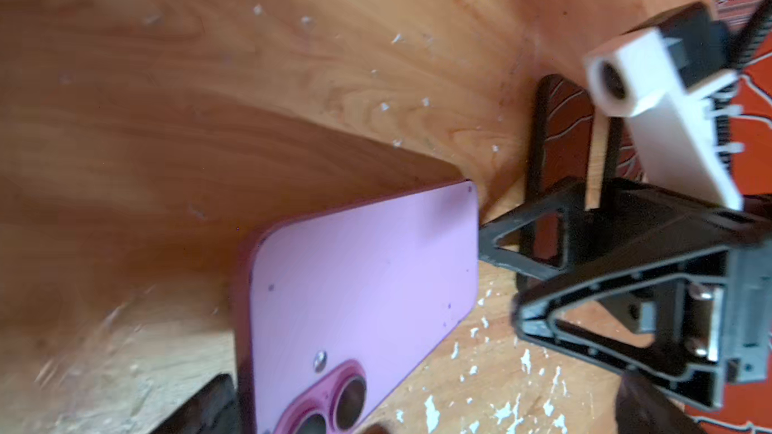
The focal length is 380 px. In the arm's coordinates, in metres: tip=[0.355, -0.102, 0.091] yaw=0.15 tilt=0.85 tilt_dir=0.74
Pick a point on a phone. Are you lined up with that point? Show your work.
Phone: pixel (357, 283)
Spot straight below the gripper: (344, 346)
Offset right in the image ≈ 0.008 m
Offset up in the image ≈ 0.017 m
Image right, in the arm's axes = (cos(yaw), sin(yaw)) = (cos(0.15), sin(0.15)) = (0.989, 0.149)
Image up, in the arm's axes = (-sin(yaw), cos(yaw)) = (-0.149, 0.989)
Move = offset right × image right + offset up × image up = 0.008 × (0.989, 0.149) + 0.017 × (-0.149, 0.989) = (0.005, 0.018) m
Goal = tip + move = (0.355, -0.102) + (0.005, 0.018) = (0.360, -0.084) m
Length of the move = √(0.005² + 0.018²) = 0.019 m
Lined up (within 0.02 m)? 0.019 < 0.02, so yes
